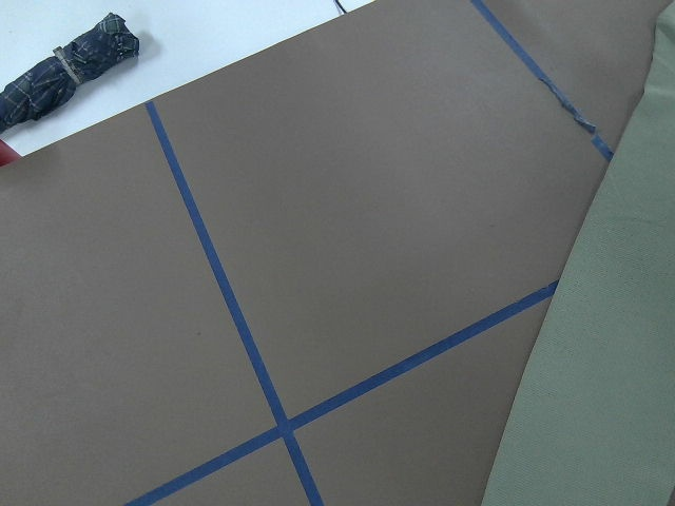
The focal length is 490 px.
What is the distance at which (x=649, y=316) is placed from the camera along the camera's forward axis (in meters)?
0.432

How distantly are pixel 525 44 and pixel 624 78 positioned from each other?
0.111 metres

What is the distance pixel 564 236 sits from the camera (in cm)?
46.6

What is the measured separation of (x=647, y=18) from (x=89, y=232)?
659mm

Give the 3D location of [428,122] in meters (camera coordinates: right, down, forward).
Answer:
(0.097, -0.143, 0.526)

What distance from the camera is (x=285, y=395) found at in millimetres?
434

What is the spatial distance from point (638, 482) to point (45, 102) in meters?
0.820

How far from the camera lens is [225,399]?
43.7 cm

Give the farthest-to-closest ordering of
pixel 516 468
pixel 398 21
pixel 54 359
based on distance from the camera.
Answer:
pixel 398 21
pixel 54 359
pixel 516 468

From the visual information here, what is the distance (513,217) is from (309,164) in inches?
8.38

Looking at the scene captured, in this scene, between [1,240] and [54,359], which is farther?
[1,240]

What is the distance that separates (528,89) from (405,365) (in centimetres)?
32.9

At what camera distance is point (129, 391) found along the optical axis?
1.464 feet

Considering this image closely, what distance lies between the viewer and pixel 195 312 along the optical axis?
46.9 cm

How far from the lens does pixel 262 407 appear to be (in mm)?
432

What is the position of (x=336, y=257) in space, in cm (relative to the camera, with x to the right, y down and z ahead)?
(-0.1, 0.2, 47.8)

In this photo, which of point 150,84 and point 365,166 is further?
point 150,84

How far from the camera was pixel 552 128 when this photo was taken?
0.510m

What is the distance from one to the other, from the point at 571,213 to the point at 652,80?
189 millimetres

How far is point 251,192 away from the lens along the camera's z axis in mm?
512

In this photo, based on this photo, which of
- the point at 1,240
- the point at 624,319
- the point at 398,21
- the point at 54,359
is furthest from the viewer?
the point at 398,21

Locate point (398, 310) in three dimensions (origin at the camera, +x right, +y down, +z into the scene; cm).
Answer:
(5.6, 5.0, 45.4)

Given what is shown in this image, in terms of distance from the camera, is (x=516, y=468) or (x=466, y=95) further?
(x=466, y=95)
